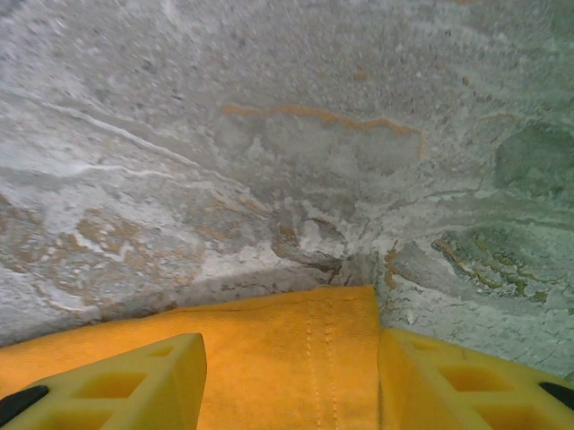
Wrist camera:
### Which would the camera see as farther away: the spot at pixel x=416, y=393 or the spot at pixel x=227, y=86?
the spot at pixel x=227, y=86

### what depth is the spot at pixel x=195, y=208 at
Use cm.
about 12.5 cm

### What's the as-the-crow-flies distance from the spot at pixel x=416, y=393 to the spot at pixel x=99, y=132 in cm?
about 12.8 cm

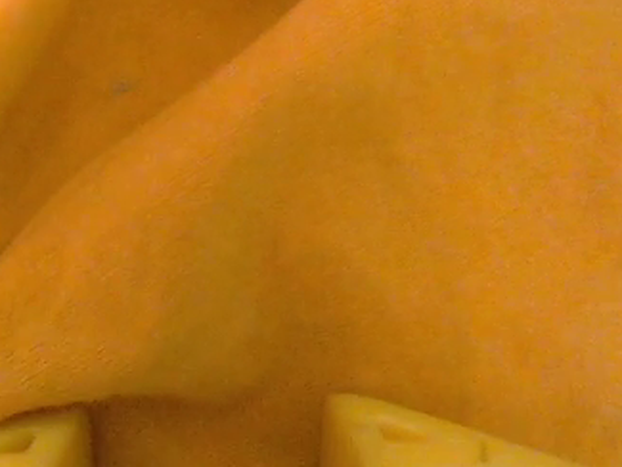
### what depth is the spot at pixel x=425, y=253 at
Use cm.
about 9.8 cm

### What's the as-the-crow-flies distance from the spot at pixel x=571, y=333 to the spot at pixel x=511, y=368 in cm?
about 0.9 cm

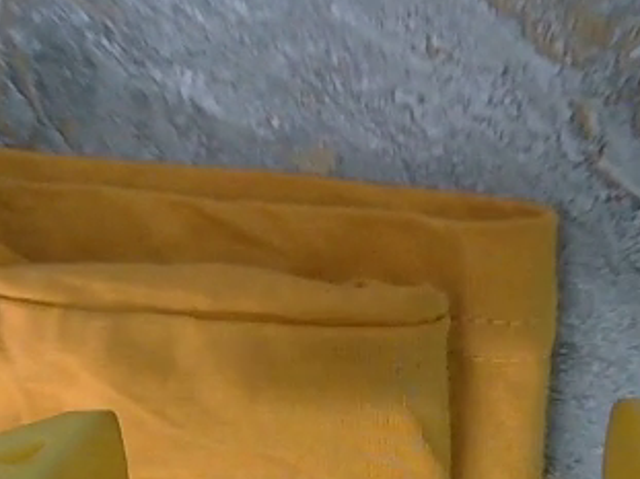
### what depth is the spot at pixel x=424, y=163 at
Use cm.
about 13.2 cm

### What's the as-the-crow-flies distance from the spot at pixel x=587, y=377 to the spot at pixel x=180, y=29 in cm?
about 9.3 cm

